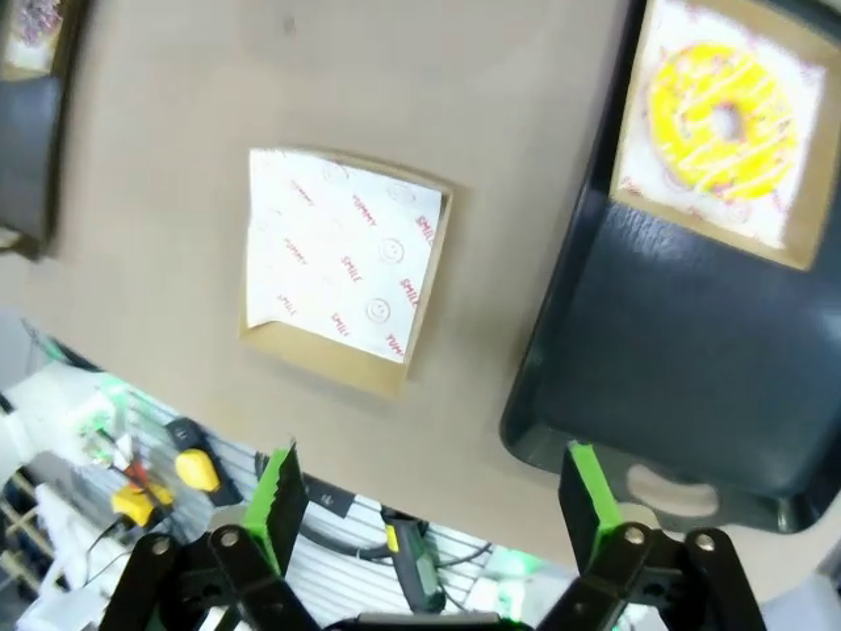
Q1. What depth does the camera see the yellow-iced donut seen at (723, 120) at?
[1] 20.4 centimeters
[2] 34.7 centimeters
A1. [1] 20.4 centimeters

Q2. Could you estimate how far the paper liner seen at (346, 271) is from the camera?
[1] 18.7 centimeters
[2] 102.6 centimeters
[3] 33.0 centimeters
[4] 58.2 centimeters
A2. [3] 33.0 centimeters

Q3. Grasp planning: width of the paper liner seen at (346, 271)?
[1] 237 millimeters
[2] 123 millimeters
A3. [2] 123 millimeters

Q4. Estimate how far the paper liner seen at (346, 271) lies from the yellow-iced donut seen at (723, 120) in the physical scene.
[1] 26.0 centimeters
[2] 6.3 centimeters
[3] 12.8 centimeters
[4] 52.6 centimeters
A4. [1] 26.0 centimeters

